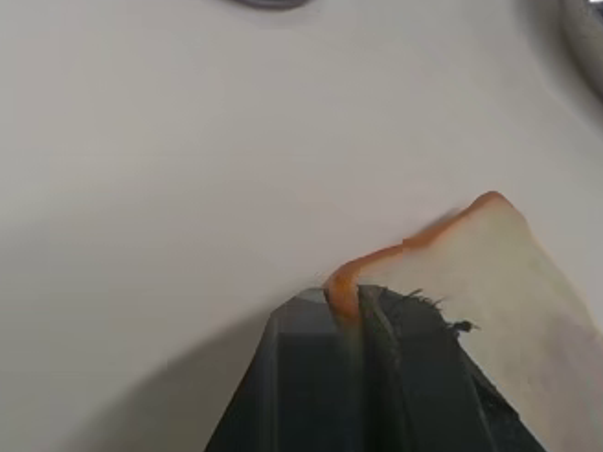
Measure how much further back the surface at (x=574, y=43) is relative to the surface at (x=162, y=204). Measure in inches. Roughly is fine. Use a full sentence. The depth of the surface at (x=574, y=43) exceeds that of the surface at (x=162, y=204) by 5 inches.
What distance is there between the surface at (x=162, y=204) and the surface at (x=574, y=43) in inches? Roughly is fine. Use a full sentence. The 3D distance between the surface at (x=162, y=204) and the surface at (x=574, y=43) comes to 8 inches.
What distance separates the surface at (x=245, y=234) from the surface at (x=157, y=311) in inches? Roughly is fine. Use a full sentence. The vector from the surface at (x=245, y=234) to the surface at (x=157, y=311) has a length of 1 inch.
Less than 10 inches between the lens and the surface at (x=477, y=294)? yes
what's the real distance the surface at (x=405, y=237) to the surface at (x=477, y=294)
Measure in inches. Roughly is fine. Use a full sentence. The distance of the surface at (x=405, y=237) from the surface at (x=477, y=294) is about 1 inch.
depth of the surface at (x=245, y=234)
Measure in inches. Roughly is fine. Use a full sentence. The distance between the camera and the surface at (x=245, y=234) comes out to 6 inches.
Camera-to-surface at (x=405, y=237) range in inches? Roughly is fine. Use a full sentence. The image puts the surface at (x=405, y=237) at a depth of 6 inches.
